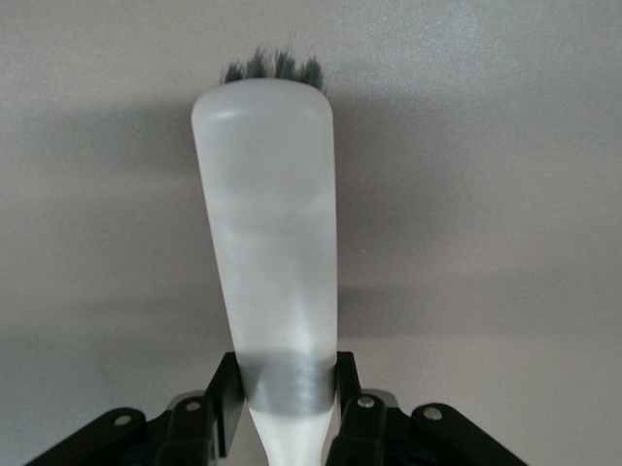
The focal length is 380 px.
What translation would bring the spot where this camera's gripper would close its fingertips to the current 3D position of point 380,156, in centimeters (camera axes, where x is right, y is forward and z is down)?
(4.0, 0.2, -9.4)

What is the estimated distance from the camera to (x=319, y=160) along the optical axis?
0.406ft

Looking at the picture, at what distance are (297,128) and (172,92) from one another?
7.3cm

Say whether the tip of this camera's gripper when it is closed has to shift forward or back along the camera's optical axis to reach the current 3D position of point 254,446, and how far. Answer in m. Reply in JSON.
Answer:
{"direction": "forward", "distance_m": 0.061}

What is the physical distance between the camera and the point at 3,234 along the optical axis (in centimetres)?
18.6

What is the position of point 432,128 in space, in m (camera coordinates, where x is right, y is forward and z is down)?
(0.051, 0.160, -0.045)

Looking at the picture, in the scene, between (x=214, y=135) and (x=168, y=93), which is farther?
(x=168, y=93)

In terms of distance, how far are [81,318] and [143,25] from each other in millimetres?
152

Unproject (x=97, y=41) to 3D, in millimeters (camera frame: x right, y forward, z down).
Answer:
(-88, 151, -79)

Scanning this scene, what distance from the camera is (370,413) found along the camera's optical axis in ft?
0.362

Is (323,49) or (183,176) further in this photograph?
(183,176)

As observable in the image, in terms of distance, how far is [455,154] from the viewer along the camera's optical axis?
0.540 feet

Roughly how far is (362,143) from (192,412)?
0.121 metres

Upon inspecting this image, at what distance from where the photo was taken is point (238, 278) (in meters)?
0.135

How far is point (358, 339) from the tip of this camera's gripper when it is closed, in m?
0.052

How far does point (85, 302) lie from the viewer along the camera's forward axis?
0.652 ft

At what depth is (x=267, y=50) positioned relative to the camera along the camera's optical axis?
0.490 feet

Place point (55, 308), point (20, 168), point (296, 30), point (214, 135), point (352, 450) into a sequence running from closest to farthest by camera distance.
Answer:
1. point (352, 450)
2. point (214, 135)
3. point (296, 30)
4. point (20, 168)
5. point (55, 308)

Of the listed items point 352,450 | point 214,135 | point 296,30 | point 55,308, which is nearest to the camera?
point 352,450

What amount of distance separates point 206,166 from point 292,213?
32mm

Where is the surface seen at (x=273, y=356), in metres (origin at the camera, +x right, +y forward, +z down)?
(-0.015, 0.142, 0.046)

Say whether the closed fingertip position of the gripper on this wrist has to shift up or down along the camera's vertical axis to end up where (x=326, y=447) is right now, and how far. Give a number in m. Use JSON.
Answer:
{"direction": "down", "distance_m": 0.053}

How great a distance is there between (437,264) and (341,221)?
5.2 cm

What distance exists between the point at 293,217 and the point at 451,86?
0.286 ft

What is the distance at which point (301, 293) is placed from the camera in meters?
0.135

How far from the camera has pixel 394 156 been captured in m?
0.166

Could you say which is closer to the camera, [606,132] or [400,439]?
[400,439]
